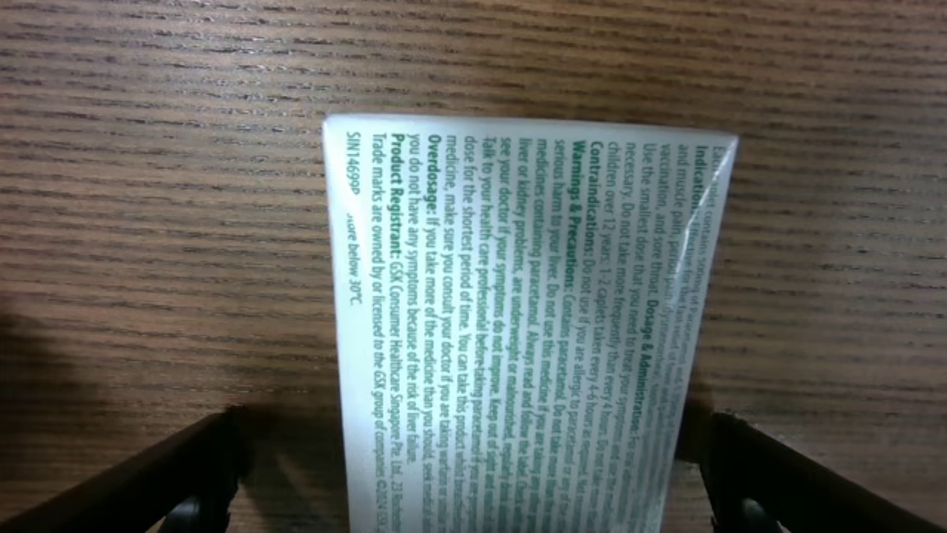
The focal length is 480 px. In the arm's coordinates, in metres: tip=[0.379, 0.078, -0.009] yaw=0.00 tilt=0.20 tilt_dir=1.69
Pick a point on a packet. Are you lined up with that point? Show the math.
Packet: at (524, 228)
Spot straight below the gripper: (471, 429)
Error right in the image ≈ 0.009 m
Error up in the image ≈ 0.042 m
Image right, in the arm's axes = (cos(yaw), sin(yaw)) = (cos(0.00), sin(0.00)) = (1.000, 0.000)
Image up, in the arm's axes = (-sin(yaw), cos(yaw)) = (0.000, 1.000)
Move = error right × image right + error up × image up = 0.009 × (1.000, 0.000) + 0.042 × (0.000, 1.000) = (0.009, 0.042) m
New position = tip + move = (0.379, 0.078) + (0.009, 0.042) = (0.388, 0.120) m
Length of the move = √(0.009² + 0.042²) = 0.043 m
Lined up (within 0.02 m)? 0.043 ≥ 0.02, so no
